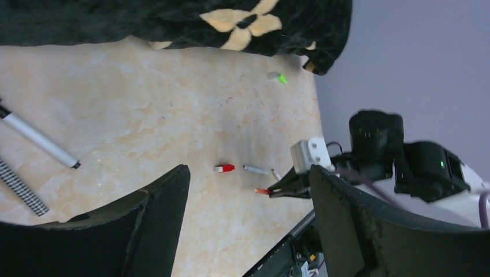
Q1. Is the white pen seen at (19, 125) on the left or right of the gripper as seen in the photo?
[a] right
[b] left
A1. b

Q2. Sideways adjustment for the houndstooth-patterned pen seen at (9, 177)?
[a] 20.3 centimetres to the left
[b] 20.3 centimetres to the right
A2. a

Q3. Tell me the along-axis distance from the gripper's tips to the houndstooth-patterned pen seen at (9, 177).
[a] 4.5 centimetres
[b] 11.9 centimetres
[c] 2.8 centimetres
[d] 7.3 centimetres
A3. c

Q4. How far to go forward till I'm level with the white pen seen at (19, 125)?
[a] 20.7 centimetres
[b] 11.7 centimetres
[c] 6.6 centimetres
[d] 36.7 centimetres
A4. c

